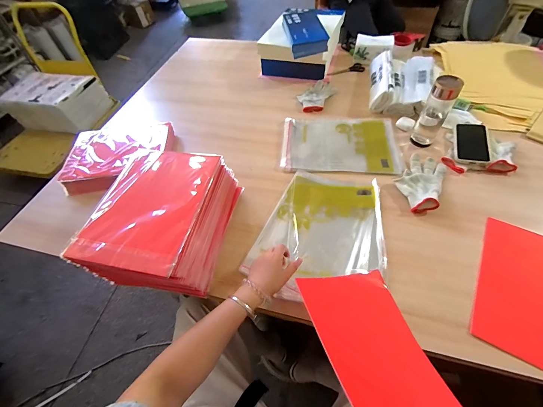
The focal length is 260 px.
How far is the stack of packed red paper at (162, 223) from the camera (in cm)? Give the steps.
Opposite edges: (176, 151), (130, 285)
Real size parallel to the image plane ≈ 32.6 cm
Size in pixels = sqrt((176 - 130)^2 + (285 - 151)^2) = 142 px
Distance from the camera = focal length * real size / size in pixels = 260 * 32.6 / 142 = 59.7 cm
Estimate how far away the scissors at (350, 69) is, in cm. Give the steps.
Opposite edges: (327, 73), (365, 69)
Real size parallel to the image plane ≈ 15.4 cm
Size in pixels = sqrt((365 - 327)^2 + (73 - 69)^2) = 38 px
Distance from the camera = focal length * real size / size in pixels = 260 * 15.4 / 38 = 105.4 cm
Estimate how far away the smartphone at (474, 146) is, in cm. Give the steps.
Opposite edges: (472, 124), (472, 163)
Real size parallel to the image plane ≈ 11.1 cm
Size in pixels = 163 - 124 = 39 px
Distance from the camera = focal length * real size / size in pixels = 260 * 11.1 / 39 = 74.0 cm
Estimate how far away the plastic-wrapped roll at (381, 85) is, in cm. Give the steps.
Opposite edges: (382, 52), (381, 112)
Real size parallel to the image plane ≈ 21.7 cm
Size in pixels = sqrt((382 - 381)^2 + (112 - 52)^2) = 60 px
Distance from the camera = focal length * real size / size in pixels = 260 * 21.7 / 60 = 94.0 cm
